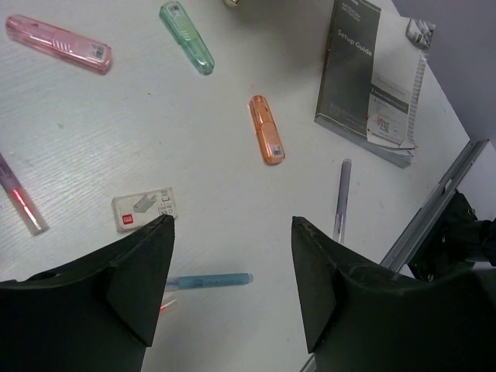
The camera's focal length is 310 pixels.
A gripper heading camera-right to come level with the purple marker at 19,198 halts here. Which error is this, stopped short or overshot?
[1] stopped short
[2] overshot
2

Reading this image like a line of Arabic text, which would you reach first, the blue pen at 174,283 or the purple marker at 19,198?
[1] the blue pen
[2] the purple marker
1

